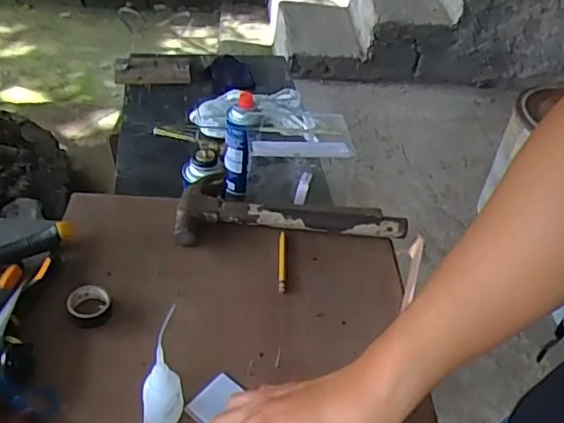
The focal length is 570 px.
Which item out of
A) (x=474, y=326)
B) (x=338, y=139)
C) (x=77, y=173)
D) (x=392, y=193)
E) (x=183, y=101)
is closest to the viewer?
(x=474, y=326)

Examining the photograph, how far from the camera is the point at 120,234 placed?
69.8 centimetres

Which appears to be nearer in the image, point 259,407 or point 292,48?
point 259,407

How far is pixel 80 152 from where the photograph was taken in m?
1.99

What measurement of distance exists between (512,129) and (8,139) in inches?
61.04

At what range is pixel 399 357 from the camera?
0.38 m

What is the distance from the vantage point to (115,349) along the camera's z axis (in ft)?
1.94

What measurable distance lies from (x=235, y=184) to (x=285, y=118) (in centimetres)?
26.3

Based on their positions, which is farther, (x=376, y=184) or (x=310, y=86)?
(x=310, y=86)

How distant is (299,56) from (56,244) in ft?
6.81

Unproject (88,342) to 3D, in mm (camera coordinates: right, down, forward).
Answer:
(-201, 136, 593)

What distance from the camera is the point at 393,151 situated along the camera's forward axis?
7.315 feet

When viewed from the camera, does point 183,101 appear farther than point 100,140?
No

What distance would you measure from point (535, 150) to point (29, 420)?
0.46 meters

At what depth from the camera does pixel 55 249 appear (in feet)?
2.19

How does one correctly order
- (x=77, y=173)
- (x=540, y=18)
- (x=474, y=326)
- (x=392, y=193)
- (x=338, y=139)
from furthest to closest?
(x=540, y=18)
(x=392, y=193)
(x=77, y=173)
(x=338, y=139)
(x=474, y=326)

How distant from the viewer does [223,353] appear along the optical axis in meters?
0.59

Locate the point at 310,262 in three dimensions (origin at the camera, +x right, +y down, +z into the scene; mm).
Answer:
(36, 64, 706)

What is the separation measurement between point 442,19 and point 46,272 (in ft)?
7.92

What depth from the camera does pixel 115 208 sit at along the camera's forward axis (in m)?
0.73

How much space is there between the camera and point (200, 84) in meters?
1.36

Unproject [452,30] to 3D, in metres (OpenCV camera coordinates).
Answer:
(0.765, -0.814, 2.567)

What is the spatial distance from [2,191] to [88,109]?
0.67 metres
